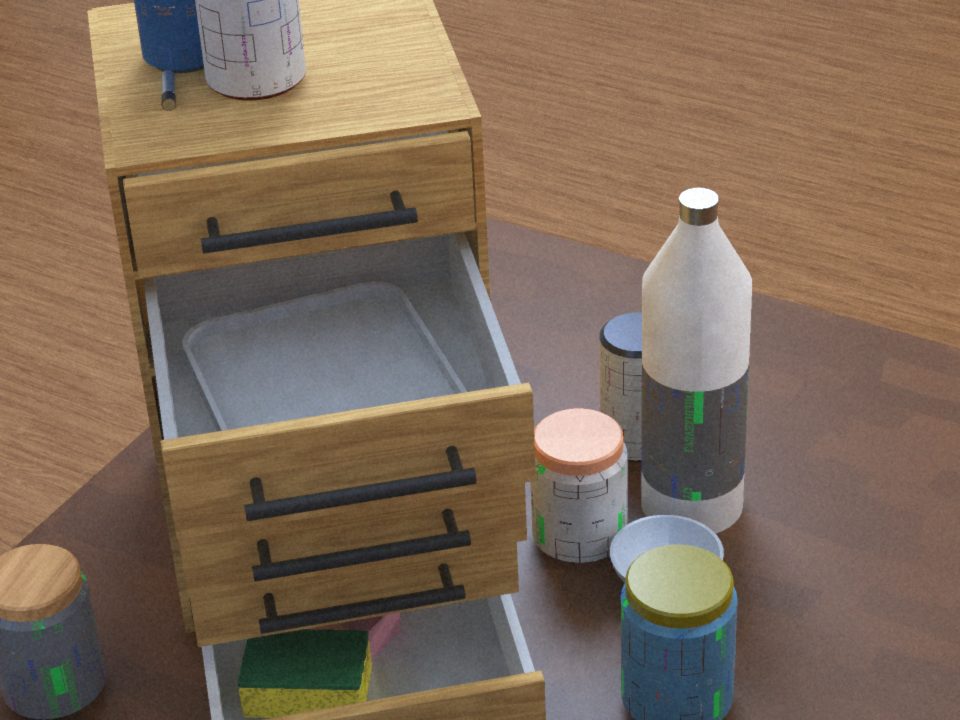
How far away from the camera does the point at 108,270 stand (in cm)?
362.3

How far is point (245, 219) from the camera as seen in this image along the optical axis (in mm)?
1471

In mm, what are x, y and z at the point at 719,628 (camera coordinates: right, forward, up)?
(176, 1525, -197)

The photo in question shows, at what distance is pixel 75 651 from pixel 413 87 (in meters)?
0.504

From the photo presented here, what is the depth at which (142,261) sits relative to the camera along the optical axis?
147.4cm

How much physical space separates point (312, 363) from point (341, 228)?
0.414 ft

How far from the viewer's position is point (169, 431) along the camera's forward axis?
1376mm

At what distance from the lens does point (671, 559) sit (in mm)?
1559

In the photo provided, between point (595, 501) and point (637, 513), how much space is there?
0.104 meters

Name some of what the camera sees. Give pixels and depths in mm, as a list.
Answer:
- bottle (695, 370): 1664 mm
- jar (678, 635): 1519 mm

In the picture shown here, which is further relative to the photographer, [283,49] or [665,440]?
[665,440]

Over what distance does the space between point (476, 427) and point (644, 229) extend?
231.1 cm

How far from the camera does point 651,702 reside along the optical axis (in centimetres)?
156.6

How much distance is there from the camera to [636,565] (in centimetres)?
155.5

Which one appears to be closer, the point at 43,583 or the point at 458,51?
the point at 43,583

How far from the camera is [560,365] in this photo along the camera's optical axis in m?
1.974

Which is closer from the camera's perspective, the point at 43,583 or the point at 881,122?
the point at 43,583

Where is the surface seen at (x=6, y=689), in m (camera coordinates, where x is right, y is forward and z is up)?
(-0.369, 1.617, -0.257)
